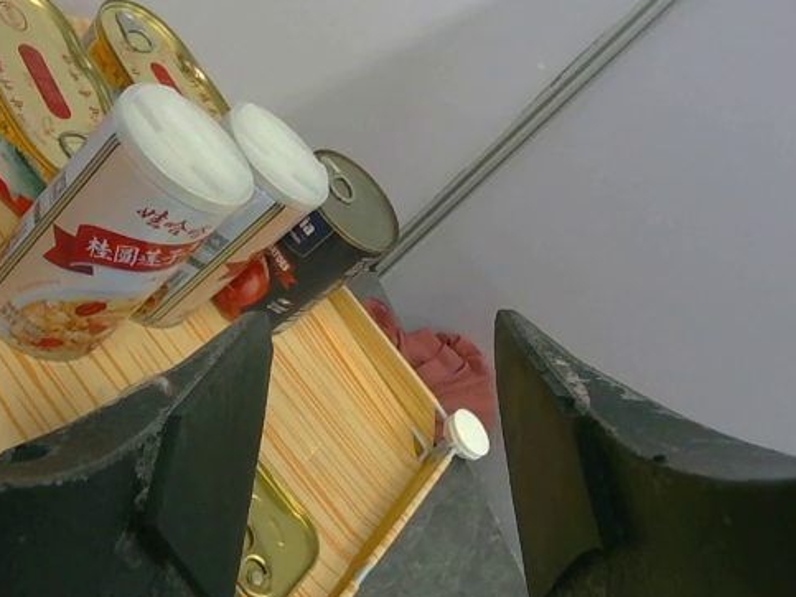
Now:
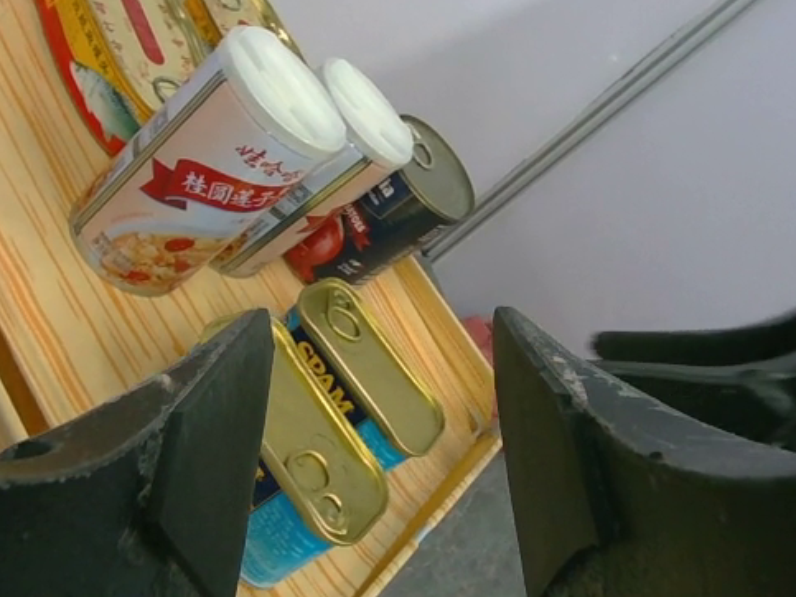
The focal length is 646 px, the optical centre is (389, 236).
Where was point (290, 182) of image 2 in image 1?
[198, 237]
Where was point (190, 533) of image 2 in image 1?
on the gripper
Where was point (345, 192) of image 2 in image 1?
[262, 236]
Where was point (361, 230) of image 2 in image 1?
[286, 268]
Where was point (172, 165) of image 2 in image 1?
[73, 231]
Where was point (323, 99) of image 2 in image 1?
[228, 151]
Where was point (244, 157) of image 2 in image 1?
[146, 219]
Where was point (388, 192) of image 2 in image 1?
[309, 230]
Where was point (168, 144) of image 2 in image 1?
[68, 210]
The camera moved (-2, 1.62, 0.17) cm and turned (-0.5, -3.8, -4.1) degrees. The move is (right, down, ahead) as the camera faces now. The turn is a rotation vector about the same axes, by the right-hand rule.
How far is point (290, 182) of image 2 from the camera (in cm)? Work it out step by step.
In image 1: (198, 237)
Lens distortion: small
Without the rotation = (198, 237) rotated by (0.5, 3.8, 4.1) degrees = (244, 219)
Shift in x = 244 − 290 = -46 px
Pixels from centre = 244 − 389 = -145 px
Depth = (focal length × move right − pixels from centre × move ahead) ÷ shift = (646 × (-2) − (-145) × 0.17) ÷ (-46) = (-1292 − (-24.65)) ÷ (-46) = -1267.35 ÷ (-46) = 27.6 cm
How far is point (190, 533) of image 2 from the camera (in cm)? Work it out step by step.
In image 1: it moves with the camera, so can't triangulate
Depth ≈ 8.6 cm
